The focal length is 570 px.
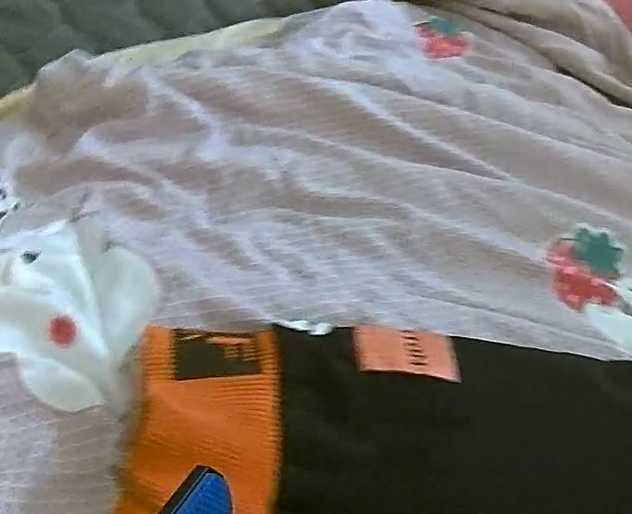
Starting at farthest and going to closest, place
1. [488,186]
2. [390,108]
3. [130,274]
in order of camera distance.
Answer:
[390,108] → [488,186] → [130,274]

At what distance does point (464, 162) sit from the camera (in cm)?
32.8

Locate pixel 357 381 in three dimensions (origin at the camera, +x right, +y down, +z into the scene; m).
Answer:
(0.015, 0.045, 0.204)

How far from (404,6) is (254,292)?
34.7 cm

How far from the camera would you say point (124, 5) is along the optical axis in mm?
396

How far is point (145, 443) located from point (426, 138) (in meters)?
0.240

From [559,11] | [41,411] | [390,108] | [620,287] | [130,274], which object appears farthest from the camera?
[559,11]

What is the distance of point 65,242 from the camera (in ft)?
0.808

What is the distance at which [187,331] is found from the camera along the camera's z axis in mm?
203

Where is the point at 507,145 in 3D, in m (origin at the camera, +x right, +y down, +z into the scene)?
(0.117, -0.072, 0.339)

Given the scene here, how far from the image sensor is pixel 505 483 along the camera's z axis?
7.10 inches

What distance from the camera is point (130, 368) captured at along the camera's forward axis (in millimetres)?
204

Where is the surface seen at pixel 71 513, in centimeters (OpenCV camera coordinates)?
(-8.5, 7.9, 16.3)

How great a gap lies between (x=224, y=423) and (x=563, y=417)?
5.27 inches

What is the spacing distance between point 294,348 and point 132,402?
63 millimetres

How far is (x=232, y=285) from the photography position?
0.246 metres

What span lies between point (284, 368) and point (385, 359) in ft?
0.134

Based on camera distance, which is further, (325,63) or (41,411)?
(325,63)

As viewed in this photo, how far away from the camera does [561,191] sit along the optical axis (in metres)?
0.324

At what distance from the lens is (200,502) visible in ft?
0.334

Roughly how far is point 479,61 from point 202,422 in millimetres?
386

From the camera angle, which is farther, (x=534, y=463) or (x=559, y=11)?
(x=559, y=11)
